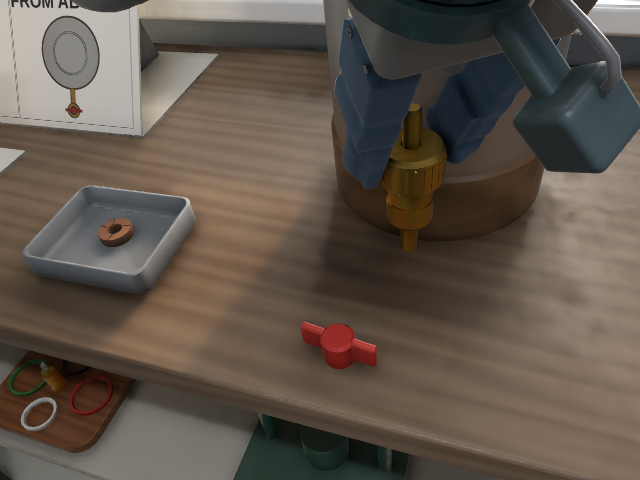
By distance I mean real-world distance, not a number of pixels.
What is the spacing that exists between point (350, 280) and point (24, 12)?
0.466 meters

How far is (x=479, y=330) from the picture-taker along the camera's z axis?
0.349 m

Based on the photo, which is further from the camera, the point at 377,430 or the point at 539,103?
the point at 377,430

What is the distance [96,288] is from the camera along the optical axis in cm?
41.1

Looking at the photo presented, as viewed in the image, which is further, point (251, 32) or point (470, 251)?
point (251, 32)

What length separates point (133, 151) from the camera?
0.545m

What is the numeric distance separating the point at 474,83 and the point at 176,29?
23.10 inches

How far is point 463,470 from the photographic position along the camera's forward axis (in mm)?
644

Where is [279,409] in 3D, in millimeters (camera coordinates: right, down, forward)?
(-26, 108, 336)

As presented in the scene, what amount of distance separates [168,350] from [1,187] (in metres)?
0.294

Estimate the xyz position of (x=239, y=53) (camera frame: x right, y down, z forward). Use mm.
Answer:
(-104, -242, 687)

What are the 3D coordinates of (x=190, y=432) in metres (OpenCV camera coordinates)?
(-0.175, 0.260, 0.716)

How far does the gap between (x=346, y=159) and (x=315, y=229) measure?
0.151 metres

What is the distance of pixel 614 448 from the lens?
0.940 feet

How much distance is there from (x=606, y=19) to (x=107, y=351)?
20.69 inches

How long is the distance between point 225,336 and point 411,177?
173 mm

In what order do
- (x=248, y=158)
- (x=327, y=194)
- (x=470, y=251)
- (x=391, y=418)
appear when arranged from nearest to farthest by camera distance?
(x=391, y=418)
(x=470, y=251)
(x=327, y=194)
(x=248, y=158)

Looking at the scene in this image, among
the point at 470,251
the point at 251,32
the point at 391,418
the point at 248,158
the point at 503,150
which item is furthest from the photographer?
the point at 251,32

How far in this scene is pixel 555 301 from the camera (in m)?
0.359

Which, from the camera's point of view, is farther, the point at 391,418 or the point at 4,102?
the point at 4,102

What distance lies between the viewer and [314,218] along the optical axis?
0.444 metres

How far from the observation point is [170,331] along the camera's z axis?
1.227 feet

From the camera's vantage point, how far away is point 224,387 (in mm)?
340
